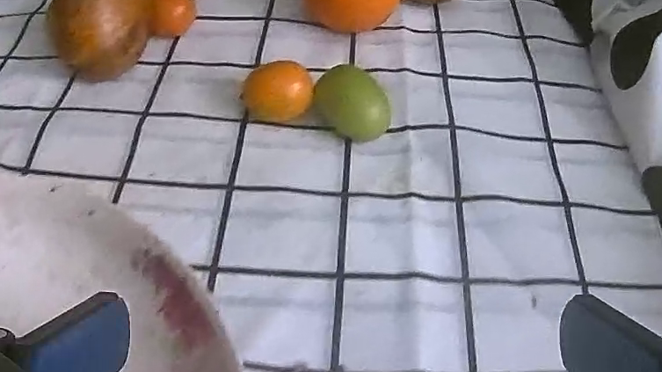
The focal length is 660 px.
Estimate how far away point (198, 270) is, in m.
0.24
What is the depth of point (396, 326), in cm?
22.1
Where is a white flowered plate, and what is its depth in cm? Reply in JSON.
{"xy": [22, 232], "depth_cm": 21.9}
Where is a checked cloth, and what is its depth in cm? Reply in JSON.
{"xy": [444, 215], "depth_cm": 25.9}
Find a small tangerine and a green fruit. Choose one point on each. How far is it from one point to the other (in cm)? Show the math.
Small tangerine: pixel (277, 91), depth: about 28.3 cm
Green fruit: pixel (353, 100), depth: about 28.0 cm
Offset in the image plane: about 3.3 cm
Depth offset = 28.3 - 28.0 = 0.3 cm
Distance = sqrt(offset in the image plane^2 + depth offset^2) = sqrt(3.3^2 + 0.3^2) = 3.3 cm
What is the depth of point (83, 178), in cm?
26.5
